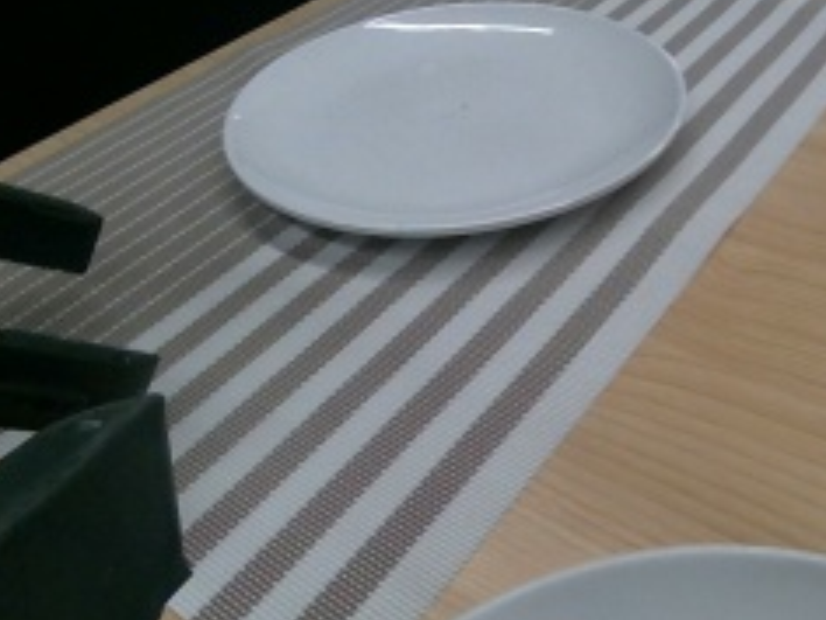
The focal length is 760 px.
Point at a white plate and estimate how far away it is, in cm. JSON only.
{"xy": [453, 117], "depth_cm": 34.9}
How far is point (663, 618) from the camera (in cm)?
16.4
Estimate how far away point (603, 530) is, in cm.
20.1
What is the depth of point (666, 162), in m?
0.319
